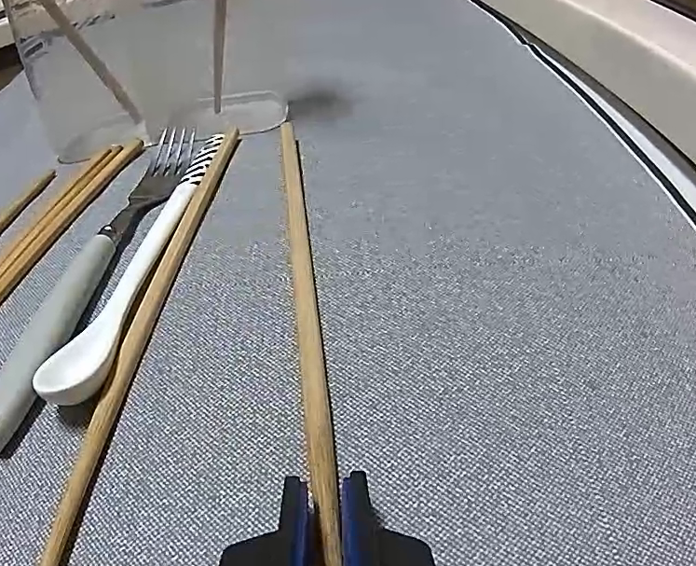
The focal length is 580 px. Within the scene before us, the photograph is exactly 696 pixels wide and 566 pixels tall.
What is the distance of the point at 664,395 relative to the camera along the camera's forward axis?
141 mm

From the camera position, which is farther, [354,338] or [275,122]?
[275,122]

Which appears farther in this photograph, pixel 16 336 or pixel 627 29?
pixel 627 29

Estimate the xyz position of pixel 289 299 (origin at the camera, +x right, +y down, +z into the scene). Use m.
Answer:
(-0.019, 0.005, 0.185)

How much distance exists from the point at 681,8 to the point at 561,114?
0.164 meters

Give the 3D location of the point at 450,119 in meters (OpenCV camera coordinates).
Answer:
(0.053, -0.086, 0.287)

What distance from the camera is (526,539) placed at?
11.4cm

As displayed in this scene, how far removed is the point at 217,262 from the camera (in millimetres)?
205

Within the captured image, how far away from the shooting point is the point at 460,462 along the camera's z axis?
13.2 centimetres

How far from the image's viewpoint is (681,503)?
114 mm

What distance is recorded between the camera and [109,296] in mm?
197

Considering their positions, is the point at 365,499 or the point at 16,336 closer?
the point at 365,499

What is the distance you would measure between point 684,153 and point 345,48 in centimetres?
26.5

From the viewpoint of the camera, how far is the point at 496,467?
0.130m

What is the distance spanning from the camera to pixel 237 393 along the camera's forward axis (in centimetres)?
15.5

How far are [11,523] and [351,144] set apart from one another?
0.218m

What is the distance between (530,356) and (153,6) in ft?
0.786

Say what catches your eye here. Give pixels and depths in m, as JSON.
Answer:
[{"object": "fork", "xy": [58, 313], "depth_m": 0.176}, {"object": "white spoon", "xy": [79, 367], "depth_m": 0.151}]
